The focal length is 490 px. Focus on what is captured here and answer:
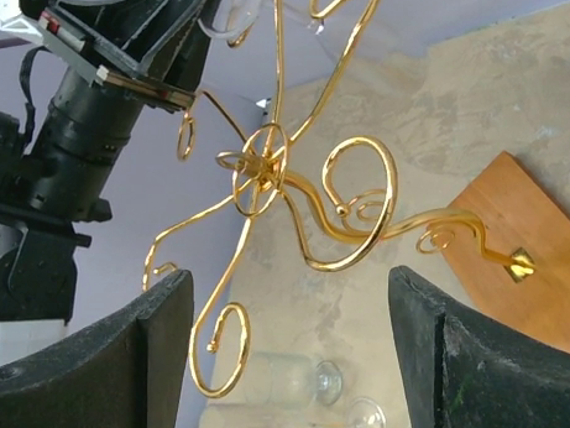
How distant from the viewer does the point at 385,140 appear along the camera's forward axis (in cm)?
66.6

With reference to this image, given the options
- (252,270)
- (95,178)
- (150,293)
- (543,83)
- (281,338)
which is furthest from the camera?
(252,270)

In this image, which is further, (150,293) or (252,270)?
(252,270)

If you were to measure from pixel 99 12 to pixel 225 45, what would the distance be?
1.606 feet

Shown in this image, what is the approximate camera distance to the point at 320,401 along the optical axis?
2.138 ft

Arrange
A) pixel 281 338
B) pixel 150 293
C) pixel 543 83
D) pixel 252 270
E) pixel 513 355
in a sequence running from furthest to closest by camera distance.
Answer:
pixel 252 270 → pixel 281 338 → pixel 543 83 → pixel 150 293 → pixel 513 355

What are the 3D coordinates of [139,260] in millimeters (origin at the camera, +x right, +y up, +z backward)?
(-261, -83, -872)

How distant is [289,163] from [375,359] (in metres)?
0.379

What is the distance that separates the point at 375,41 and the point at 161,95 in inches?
17.18

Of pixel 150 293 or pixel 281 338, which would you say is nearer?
pixel 150 293

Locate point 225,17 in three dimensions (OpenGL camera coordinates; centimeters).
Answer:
(-3.8, 12.5, -31.0)

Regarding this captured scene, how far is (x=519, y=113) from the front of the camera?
51.0cm

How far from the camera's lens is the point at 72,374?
74mm

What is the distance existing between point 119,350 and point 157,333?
0.022m

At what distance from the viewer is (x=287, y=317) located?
29.67 inches

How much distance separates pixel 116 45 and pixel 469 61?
0.428 m

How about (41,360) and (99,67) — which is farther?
(99,67)

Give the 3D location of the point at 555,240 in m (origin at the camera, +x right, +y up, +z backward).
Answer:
(0.243, -0.024, -0.428)

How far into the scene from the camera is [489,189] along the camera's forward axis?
0.496 metres

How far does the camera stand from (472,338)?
89 millimetres

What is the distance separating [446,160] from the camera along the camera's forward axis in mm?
574

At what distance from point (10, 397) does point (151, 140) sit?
0.871 m

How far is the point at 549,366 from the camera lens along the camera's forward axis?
0.238 feet
